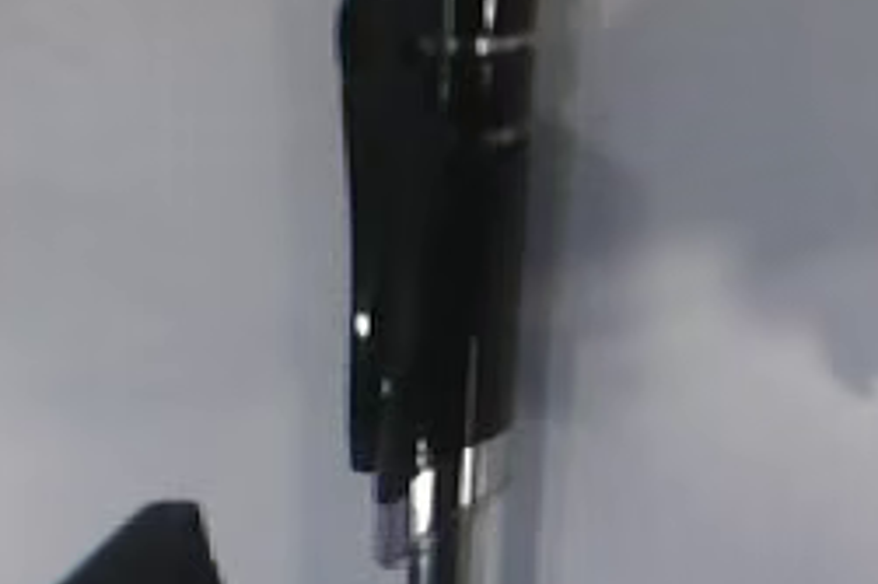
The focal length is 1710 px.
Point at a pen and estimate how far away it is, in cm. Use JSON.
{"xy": [435, 26], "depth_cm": 13.6}
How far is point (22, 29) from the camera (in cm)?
14.7
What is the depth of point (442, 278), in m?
0.141
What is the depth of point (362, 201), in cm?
14.1
